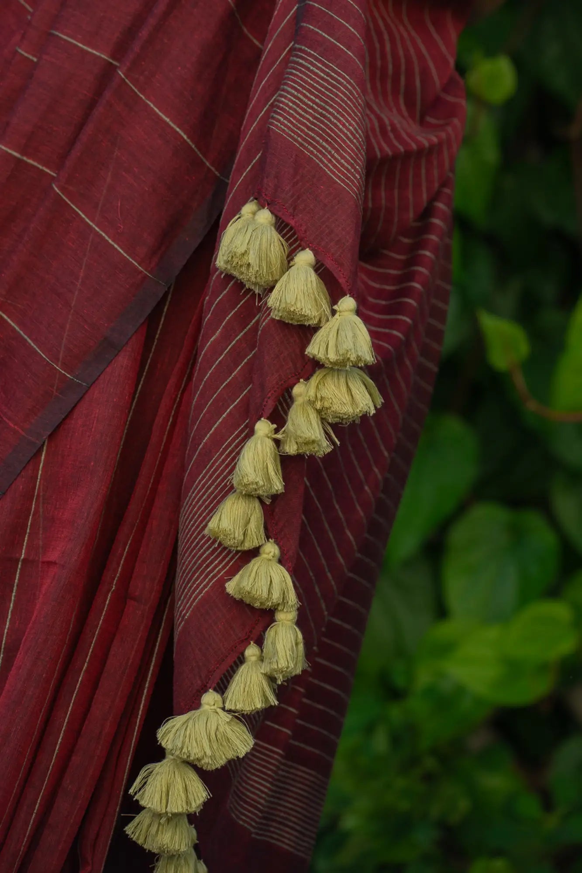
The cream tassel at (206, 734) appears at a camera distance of 0.61 m.
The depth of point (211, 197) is 0.68 m.
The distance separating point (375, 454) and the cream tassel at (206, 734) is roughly 0.20 m.
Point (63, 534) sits 0.65 m from the camera.
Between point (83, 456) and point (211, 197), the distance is 0.15 m.
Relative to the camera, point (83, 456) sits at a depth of 0.65 m.
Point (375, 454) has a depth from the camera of 0.73 m.
